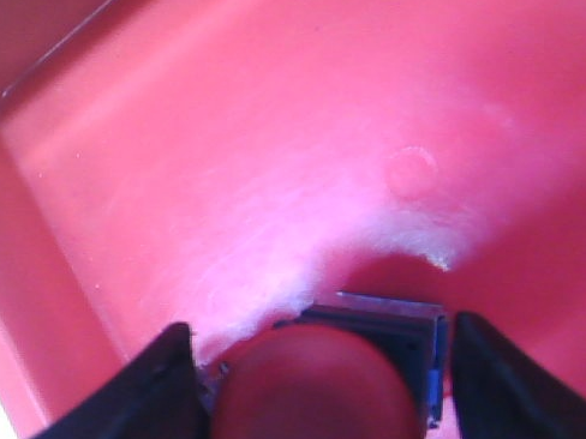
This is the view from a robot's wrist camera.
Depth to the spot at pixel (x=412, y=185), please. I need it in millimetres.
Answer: 170 millimetres
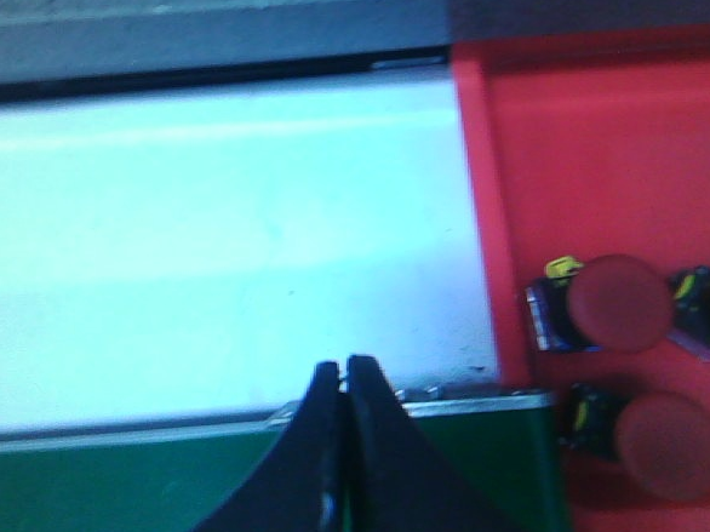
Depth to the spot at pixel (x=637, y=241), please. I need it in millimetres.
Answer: 307 millimetres
